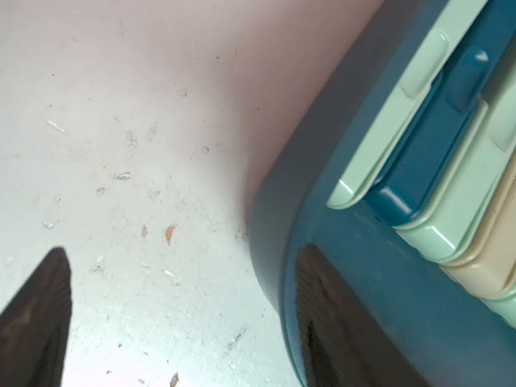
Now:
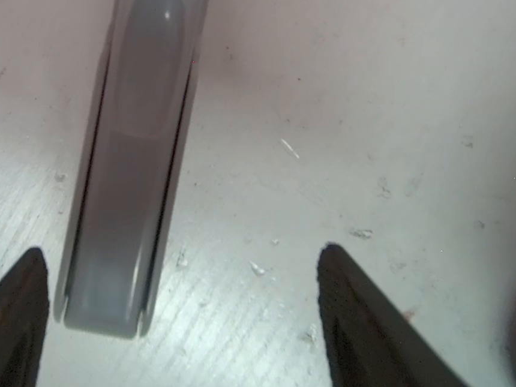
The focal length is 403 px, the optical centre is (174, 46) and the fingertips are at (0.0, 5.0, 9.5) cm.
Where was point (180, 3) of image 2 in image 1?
out of view
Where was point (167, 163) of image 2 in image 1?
out of view
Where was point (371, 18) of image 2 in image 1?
[97, 23]
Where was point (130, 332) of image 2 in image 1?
out of view
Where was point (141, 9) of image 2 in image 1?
out of view
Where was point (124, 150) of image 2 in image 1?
out of view
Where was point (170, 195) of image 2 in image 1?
out of view
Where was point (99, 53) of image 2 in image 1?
out of view
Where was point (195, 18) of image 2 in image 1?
out of view
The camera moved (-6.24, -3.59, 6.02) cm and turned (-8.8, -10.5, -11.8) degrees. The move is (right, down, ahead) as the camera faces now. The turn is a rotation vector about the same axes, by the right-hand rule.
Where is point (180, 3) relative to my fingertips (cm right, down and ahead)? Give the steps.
In image 1: out of view, so can't triangulate
Depth ≈ 9.9 cm
Right of the camera = (x - centre x) · depth / focal length = (180 - 174) · 9.9 / 403 = 0.1 cm
Down from the camera = (y - centre y) · depth / focal length = (3 - 46) · 9.9 / 403 = -1.1 cm
Offset = (right, down, depth) - fingertips = (0.1, -1.1, 9.9) - (0.0, 5.0, 9.5) = (0.1, -6.1, 0.4) cm
Between the fingers? no
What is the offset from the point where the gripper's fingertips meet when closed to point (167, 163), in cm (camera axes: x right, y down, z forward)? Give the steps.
In image 1: out of view, so can't triangulate
Depth ≈ 10.2 cm
Right of the camera ≈ -0.2 cm
Down from the camera ≈ 2.8 cm
Offset = (right, down, depth) - fingertips = (-0.2, 2.8, 10.2) - (0.0, 5.0, 9.5) = (-0.2, -2.2, 0.7) cm
Between the fingers? no
